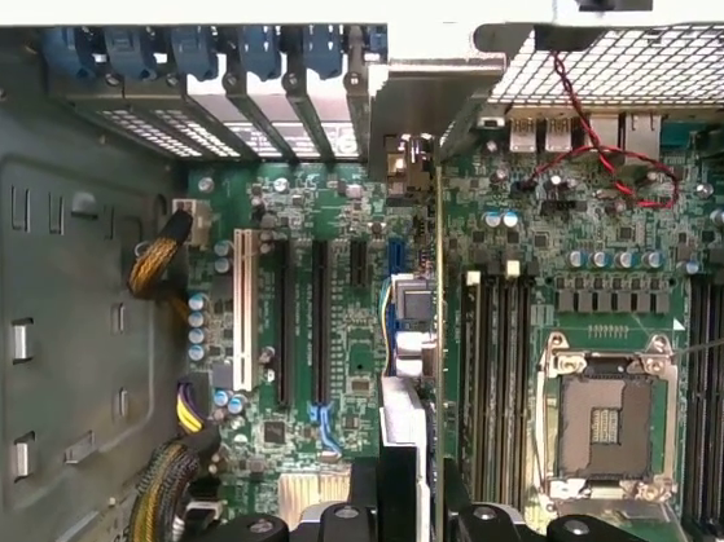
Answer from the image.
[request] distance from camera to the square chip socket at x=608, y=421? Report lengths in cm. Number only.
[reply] 27.5
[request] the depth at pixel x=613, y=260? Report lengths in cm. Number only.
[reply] 27.4
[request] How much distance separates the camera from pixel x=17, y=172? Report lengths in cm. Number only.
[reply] 16.2
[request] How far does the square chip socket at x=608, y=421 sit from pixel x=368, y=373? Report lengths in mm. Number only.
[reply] 134
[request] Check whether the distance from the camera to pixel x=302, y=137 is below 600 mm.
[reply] Yes
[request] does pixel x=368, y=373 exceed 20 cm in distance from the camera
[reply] Yes
